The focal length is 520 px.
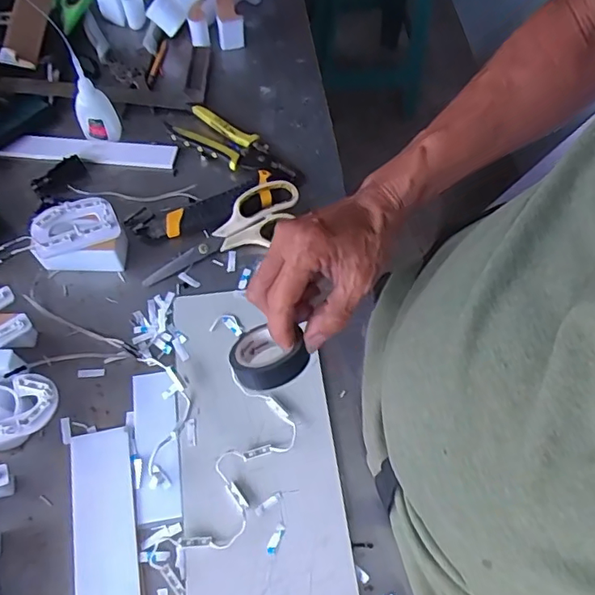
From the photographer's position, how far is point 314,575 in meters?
0.43

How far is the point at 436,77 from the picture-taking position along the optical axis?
1.99m

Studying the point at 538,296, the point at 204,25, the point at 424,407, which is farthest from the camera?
the point at 204,25

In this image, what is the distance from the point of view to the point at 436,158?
39.4 centimetres

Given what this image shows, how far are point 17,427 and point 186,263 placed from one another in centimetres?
22.1

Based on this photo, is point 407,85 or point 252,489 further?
point 407,85

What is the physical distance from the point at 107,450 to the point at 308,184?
36.1cm

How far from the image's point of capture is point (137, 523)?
0.45m

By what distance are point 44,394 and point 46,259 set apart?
144 millimetres

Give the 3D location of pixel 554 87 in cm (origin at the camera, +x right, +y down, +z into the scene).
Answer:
(19.5, -15.9, 39.6)

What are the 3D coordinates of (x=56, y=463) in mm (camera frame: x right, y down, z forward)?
(-217, 149, 470)

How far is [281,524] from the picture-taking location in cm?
44.7

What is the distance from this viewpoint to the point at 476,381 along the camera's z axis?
275mm

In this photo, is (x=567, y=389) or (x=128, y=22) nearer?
(x=567, y=389)

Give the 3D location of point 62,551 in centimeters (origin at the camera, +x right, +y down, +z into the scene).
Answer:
(-19.8, 21.4, 44.1)

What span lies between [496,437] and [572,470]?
0.120 ft

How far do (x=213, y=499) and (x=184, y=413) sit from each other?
3.17 inches

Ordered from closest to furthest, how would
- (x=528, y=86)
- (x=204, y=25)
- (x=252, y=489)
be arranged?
(x=528, y=86), (x=252, y=489), (x=204, y=25)

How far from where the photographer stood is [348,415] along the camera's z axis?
49.0cm

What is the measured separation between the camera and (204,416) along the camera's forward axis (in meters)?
0.49

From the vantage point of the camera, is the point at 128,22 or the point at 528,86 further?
the point at 128,22

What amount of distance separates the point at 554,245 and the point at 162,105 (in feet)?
1.71

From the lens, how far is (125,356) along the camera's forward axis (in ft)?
1.66
